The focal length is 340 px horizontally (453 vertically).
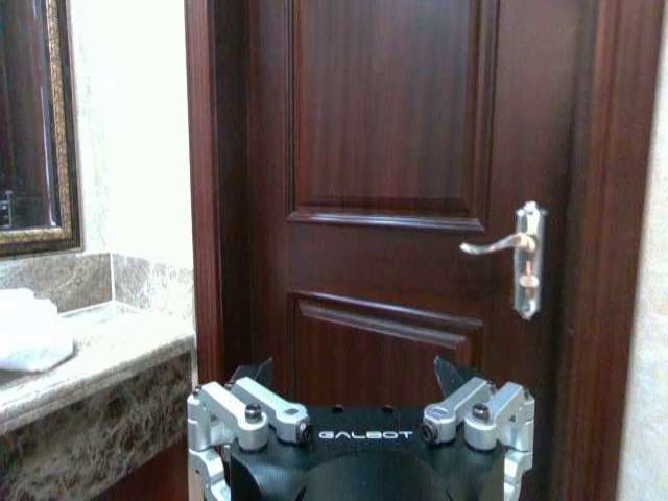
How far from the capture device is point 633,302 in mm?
432

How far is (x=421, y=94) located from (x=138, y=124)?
2.464ft

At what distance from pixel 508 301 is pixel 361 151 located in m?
0.359

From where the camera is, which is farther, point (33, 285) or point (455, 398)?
point (33, 285)

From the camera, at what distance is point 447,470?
4.84 inches

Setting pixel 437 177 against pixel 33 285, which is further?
pixel 33 285

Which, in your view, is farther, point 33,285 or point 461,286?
point 33,285

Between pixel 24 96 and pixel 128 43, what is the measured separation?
10.15 inches

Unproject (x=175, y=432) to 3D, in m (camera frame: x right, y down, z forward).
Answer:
(-0.409, 0.337, 0.851)

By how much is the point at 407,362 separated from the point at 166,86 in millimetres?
770

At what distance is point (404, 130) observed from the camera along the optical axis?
2.213ft

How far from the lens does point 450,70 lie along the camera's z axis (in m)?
0.624

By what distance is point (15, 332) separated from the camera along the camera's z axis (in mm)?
609

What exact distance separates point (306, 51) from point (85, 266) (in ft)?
2.462

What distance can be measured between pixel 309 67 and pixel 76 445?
0.741m

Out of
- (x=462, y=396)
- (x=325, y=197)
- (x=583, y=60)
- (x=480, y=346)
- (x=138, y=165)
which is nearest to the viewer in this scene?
(x=462, y=396)

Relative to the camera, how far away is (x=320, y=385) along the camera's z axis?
82.5cm

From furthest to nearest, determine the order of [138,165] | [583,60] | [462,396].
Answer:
[138,165] > [583,60] > [462,396]

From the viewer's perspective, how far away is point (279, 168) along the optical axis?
0.822 meters

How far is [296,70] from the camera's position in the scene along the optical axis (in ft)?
2.556

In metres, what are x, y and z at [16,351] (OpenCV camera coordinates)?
(-0.558, 0.126, 0.586)

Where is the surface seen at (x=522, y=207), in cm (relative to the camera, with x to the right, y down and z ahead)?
(31.7, -6.1, 58.5)

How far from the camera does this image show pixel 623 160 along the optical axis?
426 mm
